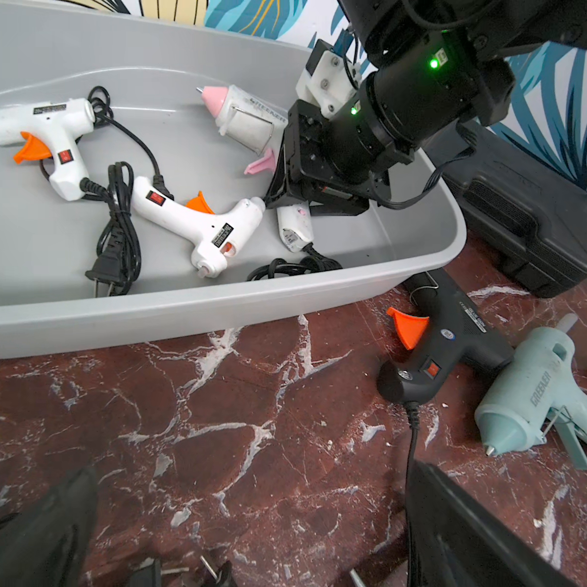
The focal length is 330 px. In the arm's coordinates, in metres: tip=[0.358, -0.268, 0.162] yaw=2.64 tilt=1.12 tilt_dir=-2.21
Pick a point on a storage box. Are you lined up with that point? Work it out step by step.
Storage box: at (139, 315)
Where the gripper would land if it went straight down: (189, 516)
Offset right in the image ≈ -0.046 m
Offset up in the image ≈ 0.081 m
Image right, in the arm's axes = (cos(yaw), sin(yaw)) = (cos(2.64), sin(2.64)) = (-0.877, 0.481)
Image up, in the arm's axes = (-sin(yaw), cos(yaw)) = (-0.481, -0.877)
Move = offset right × image right + offset up × image up = -0.046 × (-0.877, 0.481) + 0.081 × (-0.481, -0.877) = (0.001, -0.093) m
Goal = tip + move = (0.358, -0.268) + (0.001, -0.093) = (0.359, -0.361) m
Length of the move = √(0.001² + (-0.093)²) = 0.093 m
Lined up (within 0.02 m)? 0.093 ≥ 0.02, so no
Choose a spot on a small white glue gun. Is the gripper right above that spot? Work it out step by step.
Small white glue gun: at (204, 224)
Where the gripper would land if it went straight down: (189, 516)
Offset right in the image ≈ -0.012 m (measured in the arm's xy plane; from this camera angle, the point appears right of the landing spot)
Offset up in the image ≈ 0.208 m
Image right, in the arm's axes = (cos(yaw), sin(yaw)) = (cos(2.64), sin(2.64)) = (-0.877, 0.481)
Image up, in the arm's axes = (-sin(yaw), cos(yaw)) = (-0.481, -0.877)
Move = offset right × image right + offset up × image up = -0.012 × (-0.877, 0.481) + 0.208 × (-0.481, -0.877) = (-0.090, -0.188) m
Goal = tip + move = (0.358, -0.268) + (-0.090, -0.188) = (0.268, -0.456) m
Length of the move = √((-0.090)² + (-0.188)²) = 0.208 m
Lined up (within 0.02 m)? 0.208 ≥ 0.02, so no
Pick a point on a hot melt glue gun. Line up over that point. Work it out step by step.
Hot melt glue gun: at (247, 120)
Where the gripper would land if it went straight down: (189, 516)
Offset right in the image ≈ 0.019 m
Offset up in the image ≈ 0.330 m
Image right, in the arm's axes = (cos(yaw), sin(yaw)) = (cos(2.64), sin(2.64)) = (-0.877, 0.481)
Image up, in the arm's axes = (-sin(yaw), cos(yaw)) = (-0.481, -0.877)
Move = offset right × image right + offset up × image up = 0.019 × (-0.877, 0.481) + 0.330 × (-0.481, -0.877) = (-0.175, -0.280) m
Goal = tip + move = (0.358, -0.268) + (-0.175, -0.280) = (0.183, -0.548) m
Length of the move = √((-0.175)² + (-0.280)²) = 0.330 m
Lined up already (within 0.02 m)? 0.330 ≥ 0.02, so no
